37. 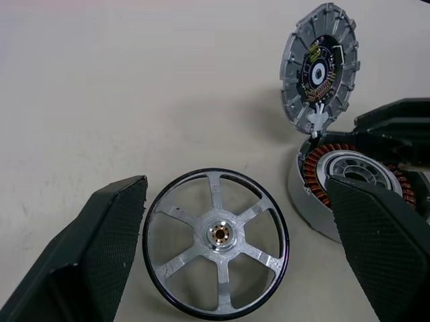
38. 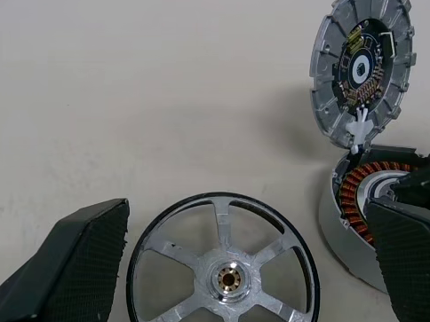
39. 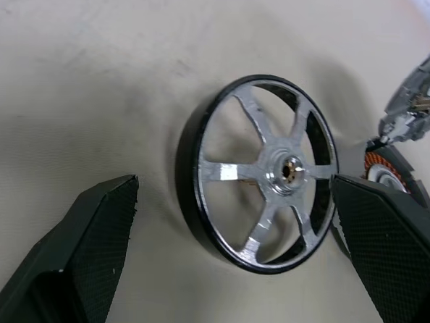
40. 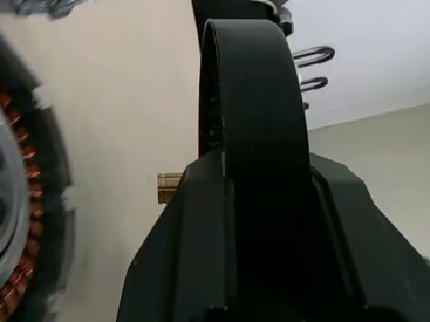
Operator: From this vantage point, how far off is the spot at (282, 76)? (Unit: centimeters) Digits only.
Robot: 8.5
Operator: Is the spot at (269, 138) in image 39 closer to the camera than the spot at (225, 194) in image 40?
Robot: No
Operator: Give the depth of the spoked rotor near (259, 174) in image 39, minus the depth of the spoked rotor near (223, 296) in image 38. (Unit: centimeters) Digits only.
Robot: -2.6
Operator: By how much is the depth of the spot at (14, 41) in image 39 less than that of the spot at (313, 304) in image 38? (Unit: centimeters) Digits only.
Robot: 4.0
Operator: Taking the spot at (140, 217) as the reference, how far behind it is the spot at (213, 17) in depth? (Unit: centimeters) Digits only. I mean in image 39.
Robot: 6.6
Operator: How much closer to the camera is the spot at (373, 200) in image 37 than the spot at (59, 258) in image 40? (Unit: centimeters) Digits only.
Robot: 7.7
